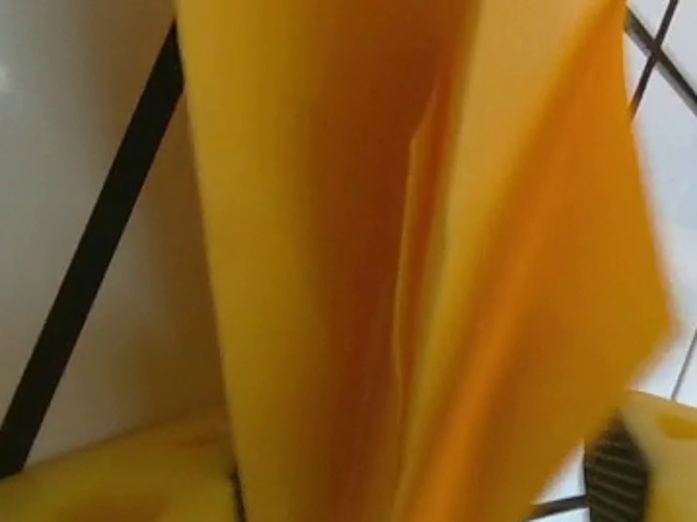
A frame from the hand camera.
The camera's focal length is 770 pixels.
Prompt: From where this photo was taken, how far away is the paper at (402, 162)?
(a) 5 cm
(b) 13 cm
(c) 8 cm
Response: (c) 8 cm

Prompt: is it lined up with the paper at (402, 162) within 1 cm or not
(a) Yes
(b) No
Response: (b) No

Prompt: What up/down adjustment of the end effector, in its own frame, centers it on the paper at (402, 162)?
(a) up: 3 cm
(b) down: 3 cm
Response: (a) up: 3 cm

